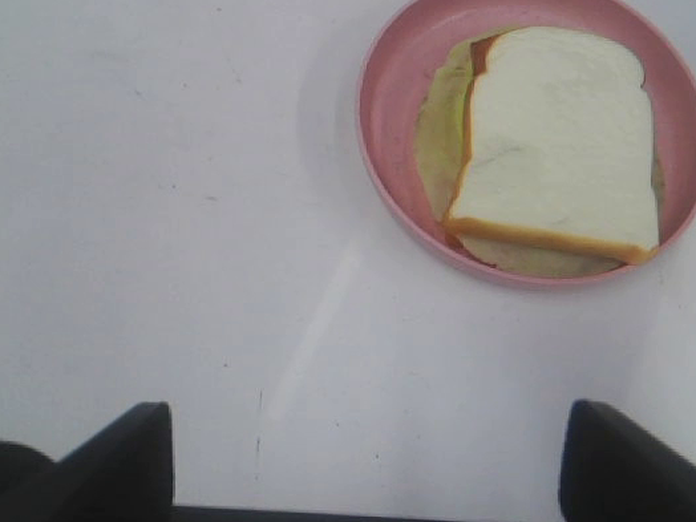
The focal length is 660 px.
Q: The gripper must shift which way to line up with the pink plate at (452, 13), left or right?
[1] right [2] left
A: [1] right
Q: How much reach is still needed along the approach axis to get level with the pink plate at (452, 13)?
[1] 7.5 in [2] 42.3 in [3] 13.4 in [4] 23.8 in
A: [3] 13.4 in
